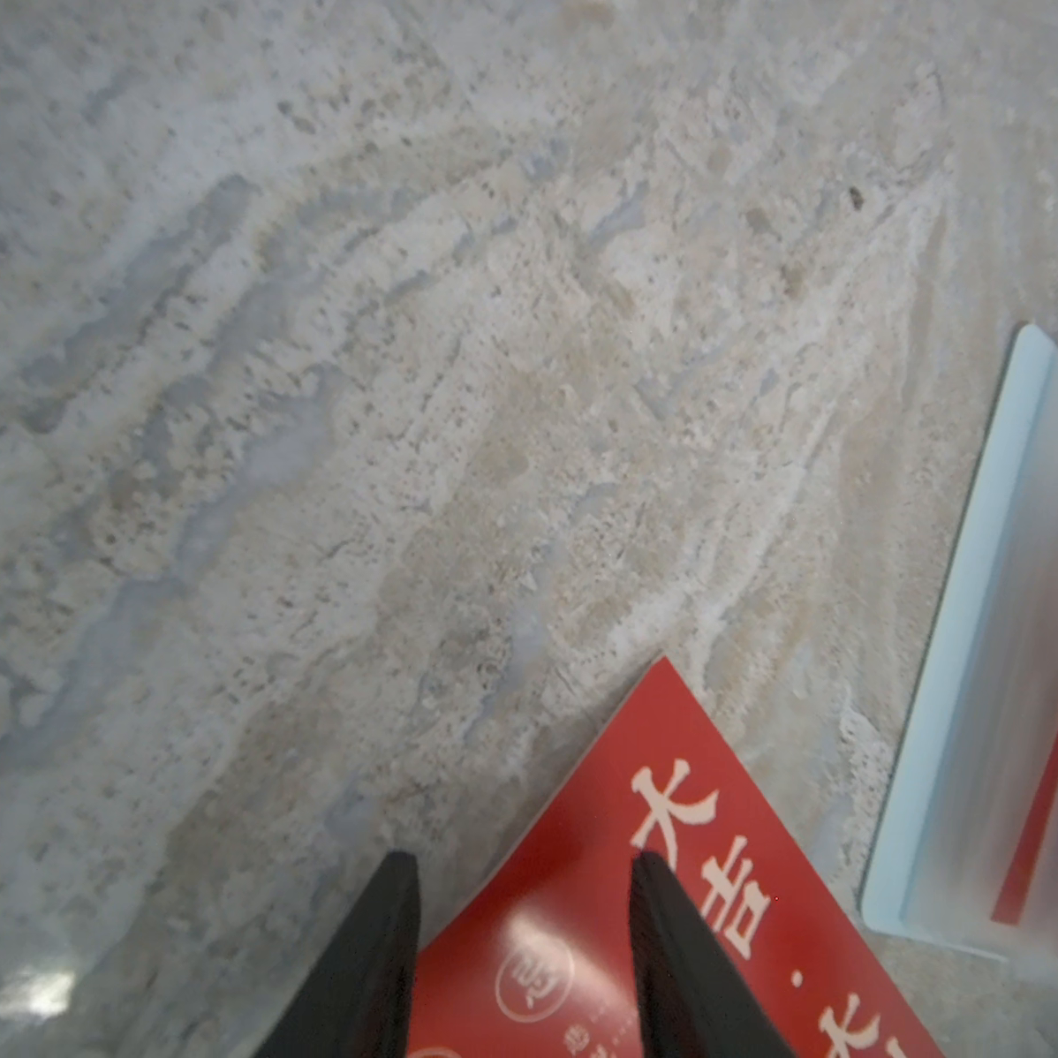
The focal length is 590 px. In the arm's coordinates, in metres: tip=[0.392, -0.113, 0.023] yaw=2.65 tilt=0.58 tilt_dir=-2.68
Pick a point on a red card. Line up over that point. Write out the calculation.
Red card: pixel (523, 975)
Spot straight below the gripper: (510, 850)
Offset right in the picture ≈ 0.001 m
Offset up in the picture ≈ -0.020 m
Picture right, in the arm's axes = (cos(yaw), sin(yaw)) = (cos(2.65), sin(2.65)) = (-0.882, 0.472)
Picture up, in the arm's axes = (-sin(yaw), cos(yaw)) = (-0.472, -0.882)
Move = offset right × picture right + offset up × picture up = 0.001 × (-0.882, 0.472) + (-0.020) × (-0.472, -0.882) = (0.009, 0.018) m
Goal = tip + move = (0.392, -0.113) + (0.009, 0.018) = (0.401, -0.095) m
Distance to move = √(0.009² + 0.018²) = 0.02012 m
Lined up already (within 0.02 m)? 0.02012 ≥ 0.02, so no
